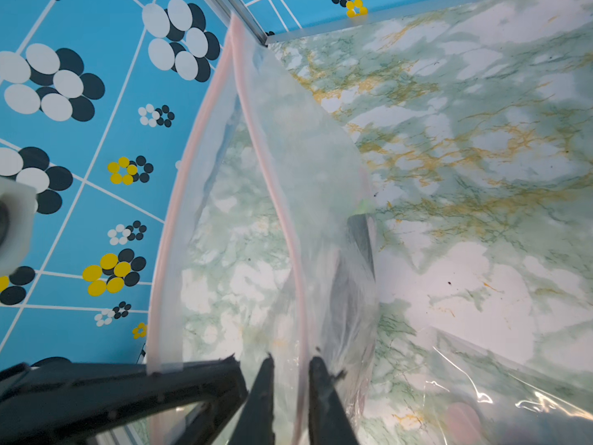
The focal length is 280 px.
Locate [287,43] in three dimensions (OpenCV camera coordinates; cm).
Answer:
(-1.8, -32.5, 52.9)

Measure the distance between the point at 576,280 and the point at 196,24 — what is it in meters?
0.631

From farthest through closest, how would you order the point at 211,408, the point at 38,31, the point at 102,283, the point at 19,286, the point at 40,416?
the point at 102,283, the point at 19,286, the point at 38,31, the point at 211,408, the point at 40,416

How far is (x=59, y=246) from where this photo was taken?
0.418 metres

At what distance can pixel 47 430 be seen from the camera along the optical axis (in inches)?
3.19

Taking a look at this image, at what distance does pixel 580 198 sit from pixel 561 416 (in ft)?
0.544

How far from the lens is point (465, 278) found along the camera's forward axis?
0.276m

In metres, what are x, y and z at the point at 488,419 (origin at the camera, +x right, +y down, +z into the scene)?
(0.159, 0.153, 0.241)

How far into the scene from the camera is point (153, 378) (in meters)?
0.105

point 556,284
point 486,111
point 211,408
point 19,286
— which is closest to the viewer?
point 211,408

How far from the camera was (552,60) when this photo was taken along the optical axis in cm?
29.1

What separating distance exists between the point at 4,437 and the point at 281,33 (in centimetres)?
63.4

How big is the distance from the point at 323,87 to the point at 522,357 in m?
0.395

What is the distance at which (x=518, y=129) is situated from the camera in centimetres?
28.9

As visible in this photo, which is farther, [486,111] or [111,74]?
[111,74]

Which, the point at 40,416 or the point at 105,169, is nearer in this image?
the point at 40,416

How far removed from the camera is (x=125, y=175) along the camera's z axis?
1.531 ft

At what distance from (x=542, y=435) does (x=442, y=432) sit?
2.74 inches

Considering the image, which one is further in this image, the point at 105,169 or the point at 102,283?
the point at 102,283

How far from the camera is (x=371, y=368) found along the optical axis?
29.6cm

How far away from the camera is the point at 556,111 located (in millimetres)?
277

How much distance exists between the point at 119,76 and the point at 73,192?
0.613 ft

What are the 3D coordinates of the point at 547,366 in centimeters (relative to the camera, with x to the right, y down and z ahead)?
(19.9, 10.8, 23.3)
